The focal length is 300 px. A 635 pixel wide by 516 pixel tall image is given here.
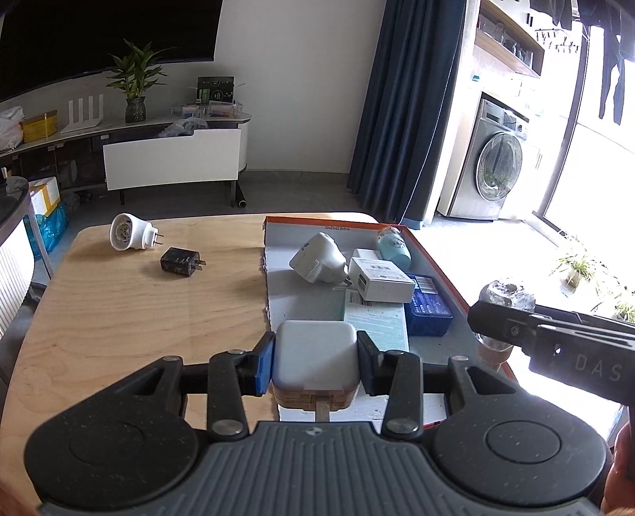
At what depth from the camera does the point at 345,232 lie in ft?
1.447

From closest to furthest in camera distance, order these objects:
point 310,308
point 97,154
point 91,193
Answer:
point 310,308 → point 97,154 → point 91,193

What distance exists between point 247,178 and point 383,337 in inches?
61.35

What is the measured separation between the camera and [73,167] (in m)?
1.066

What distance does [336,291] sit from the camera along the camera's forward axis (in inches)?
14.64

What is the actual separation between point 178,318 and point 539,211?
108.88 inches

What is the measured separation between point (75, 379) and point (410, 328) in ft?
1.190

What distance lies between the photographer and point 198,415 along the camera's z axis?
21.9cm

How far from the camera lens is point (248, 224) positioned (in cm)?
49.0

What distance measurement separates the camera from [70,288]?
297 mm

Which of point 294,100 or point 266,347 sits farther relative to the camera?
point 294,100

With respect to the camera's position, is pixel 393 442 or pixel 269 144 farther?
pixel 269 144

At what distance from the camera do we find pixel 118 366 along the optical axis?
233mm

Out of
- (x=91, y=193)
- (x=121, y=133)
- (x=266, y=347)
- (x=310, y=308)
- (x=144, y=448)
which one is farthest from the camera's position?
(x=91, y=193)

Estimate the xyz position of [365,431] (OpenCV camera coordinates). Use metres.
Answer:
(0.011, 0.035, 0.059)

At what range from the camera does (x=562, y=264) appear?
135.8 cm

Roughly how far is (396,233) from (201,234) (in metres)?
0.302

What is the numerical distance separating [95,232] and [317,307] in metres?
0.405

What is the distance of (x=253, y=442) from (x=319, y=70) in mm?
1706

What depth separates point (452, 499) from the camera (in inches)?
1.46

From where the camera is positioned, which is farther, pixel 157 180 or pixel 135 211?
pixel 135 211

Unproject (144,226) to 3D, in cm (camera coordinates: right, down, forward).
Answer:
(-24.6, -6.5, 37.2)

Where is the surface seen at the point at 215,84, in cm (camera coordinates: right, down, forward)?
(-49.5, -92.4, 119.3)
